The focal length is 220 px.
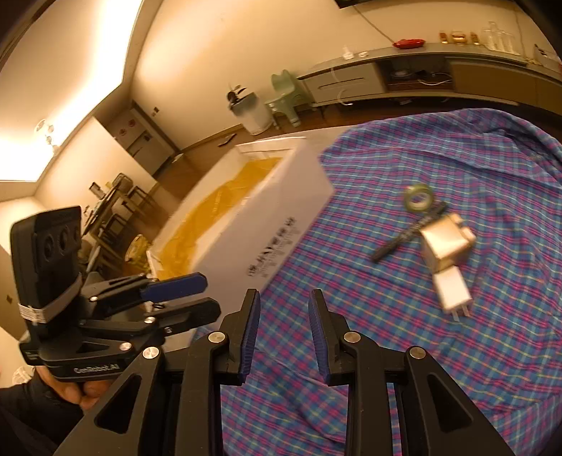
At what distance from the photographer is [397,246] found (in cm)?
25.1

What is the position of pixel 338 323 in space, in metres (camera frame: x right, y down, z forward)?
(0.025, 0.041, 0.086)

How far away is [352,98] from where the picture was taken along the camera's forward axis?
1352mm

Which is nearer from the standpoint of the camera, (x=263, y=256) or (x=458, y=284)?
(x=458, y=284)

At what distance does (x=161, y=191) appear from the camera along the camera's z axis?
356.7 centimetres

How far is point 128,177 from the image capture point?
141.61 inches

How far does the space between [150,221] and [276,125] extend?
7.227 feet

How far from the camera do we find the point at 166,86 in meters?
2.87

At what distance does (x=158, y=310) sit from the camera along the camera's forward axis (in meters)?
0.12

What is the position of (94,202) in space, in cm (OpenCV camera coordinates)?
(-295.4, -45.1, 255.8)

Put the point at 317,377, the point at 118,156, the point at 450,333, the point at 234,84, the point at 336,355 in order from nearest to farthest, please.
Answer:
the point at 336,355, the point at 450,333, the point at 317,377, the point at 234,84, the point at 118,156

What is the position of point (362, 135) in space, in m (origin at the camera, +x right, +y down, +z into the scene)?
(0.170, -0.197, 0.415)

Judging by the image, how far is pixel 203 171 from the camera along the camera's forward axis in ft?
8.78

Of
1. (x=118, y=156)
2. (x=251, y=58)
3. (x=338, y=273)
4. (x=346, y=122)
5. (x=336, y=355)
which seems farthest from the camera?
(x=118, y=156)

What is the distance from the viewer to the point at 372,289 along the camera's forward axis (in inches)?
9.53

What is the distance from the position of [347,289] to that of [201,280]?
176mm

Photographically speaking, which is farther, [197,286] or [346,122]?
[346,122]

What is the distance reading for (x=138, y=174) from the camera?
12.356 ft

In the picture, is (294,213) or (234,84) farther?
(234,84)

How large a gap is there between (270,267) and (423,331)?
0.23 m

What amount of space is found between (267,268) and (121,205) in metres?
4.50

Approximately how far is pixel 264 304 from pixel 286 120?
2282 millimetres

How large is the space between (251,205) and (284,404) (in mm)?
251
